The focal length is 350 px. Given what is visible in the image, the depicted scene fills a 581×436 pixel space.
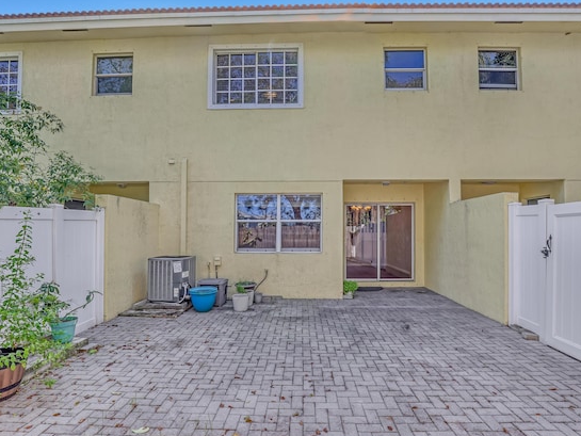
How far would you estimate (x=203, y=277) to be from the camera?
8.91m

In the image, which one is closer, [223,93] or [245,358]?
[245,358]

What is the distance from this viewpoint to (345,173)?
882cm

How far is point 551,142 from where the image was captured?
8.67 meters

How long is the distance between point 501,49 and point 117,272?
34.3 feet

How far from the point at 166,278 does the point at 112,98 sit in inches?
196

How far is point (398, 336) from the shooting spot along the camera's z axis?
5900 millimetres

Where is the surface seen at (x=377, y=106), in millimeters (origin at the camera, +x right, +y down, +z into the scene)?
(2176, -2796, 8803)

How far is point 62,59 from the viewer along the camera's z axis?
900cm

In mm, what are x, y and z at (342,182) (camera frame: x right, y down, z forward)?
(1315, -892, 8926)

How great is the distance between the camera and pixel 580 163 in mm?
8644

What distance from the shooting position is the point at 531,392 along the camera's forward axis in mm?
3931

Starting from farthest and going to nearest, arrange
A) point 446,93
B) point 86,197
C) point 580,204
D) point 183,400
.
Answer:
1. point 446,93
2. point 86,197
3. point 580,204
4. point 183,400

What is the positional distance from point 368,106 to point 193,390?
743cm

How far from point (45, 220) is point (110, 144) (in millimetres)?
4339

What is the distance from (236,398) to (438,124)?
7.79 meters

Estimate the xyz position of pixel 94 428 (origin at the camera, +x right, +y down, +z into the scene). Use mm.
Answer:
(-1803, 1928, 3229)

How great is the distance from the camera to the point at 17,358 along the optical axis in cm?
355

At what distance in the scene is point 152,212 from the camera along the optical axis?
8600 mm

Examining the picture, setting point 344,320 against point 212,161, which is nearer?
point 344,320

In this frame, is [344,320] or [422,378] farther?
[344,320]

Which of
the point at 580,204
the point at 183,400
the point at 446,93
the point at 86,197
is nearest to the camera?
the point at 183,400

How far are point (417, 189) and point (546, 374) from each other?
6866 millimetres
